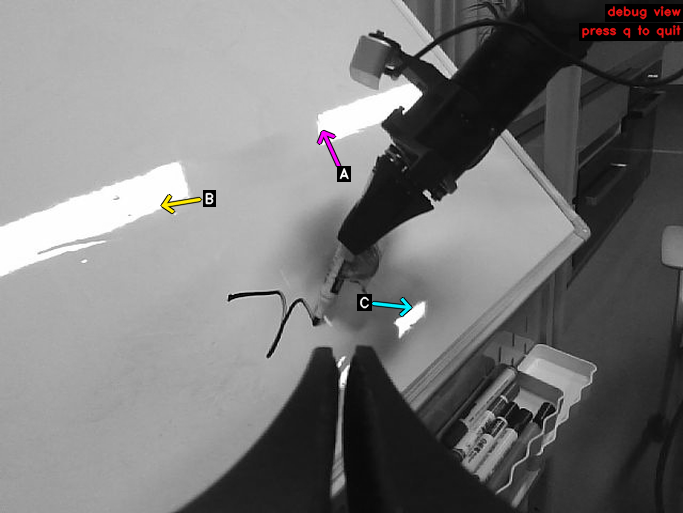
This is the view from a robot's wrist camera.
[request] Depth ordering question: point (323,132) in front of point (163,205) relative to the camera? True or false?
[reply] false
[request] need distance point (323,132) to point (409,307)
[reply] approx. 7.5 inches
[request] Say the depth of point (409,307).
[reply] approx. 18.9 inches
